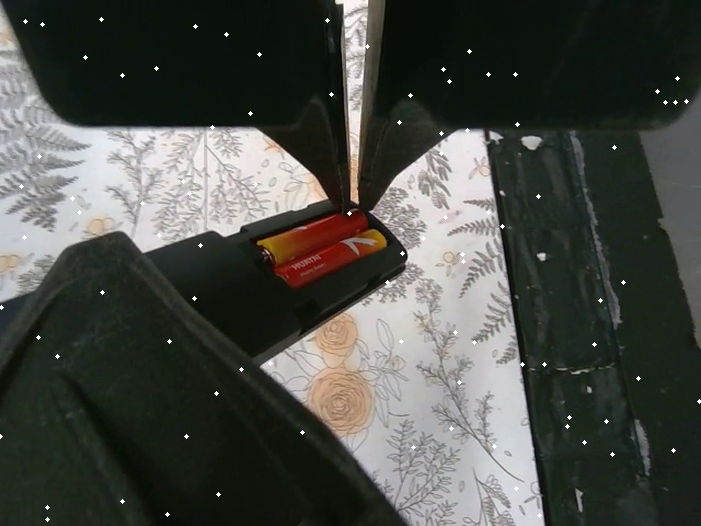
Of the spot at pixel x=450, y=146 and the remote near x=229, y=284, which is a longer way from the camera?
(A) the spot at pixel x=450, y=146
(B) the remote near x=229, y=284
A

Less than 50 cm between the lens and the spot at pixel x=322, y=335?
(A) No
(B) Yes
B

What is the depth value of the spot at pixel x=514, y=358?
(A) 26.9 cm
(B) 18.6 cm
A

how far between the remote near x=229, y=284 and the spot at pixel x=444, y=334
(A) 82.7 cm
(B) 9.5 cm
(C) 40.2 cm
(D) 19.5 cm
D

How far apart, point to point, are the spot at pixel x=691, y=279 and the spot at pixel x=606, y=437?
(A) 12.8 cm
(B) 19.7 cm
A

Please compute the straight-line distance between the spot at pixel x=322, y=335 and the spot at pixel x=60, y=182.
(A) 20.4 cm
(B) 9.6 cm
A

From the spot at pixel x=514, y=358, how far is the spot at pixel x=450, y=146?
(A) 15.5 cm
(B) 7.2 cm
A

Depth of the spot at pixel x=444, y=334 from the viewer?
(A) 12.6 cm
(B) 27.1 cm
B

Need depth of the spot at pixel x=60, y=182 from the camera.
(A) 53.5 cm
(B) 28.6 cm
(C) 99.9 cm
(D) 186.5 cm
B

